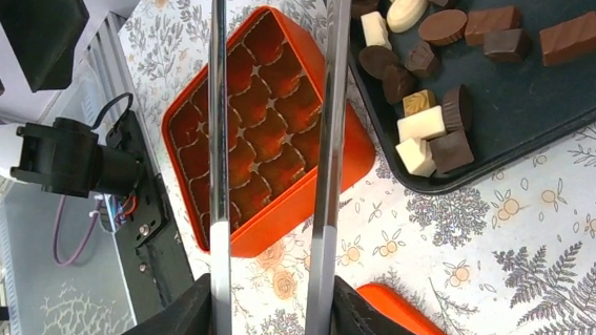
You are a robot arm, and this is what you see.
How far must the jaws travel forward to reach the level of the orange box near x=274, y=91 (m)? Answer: 0.294
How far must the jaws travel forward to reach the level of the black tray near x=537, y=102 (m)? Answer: 0.191
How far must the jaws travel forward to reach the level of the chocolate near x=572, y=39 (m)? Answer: 0.203
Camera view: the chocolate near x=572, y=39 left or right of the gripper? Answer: right
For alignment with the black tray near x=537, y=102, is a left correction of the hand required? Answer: No
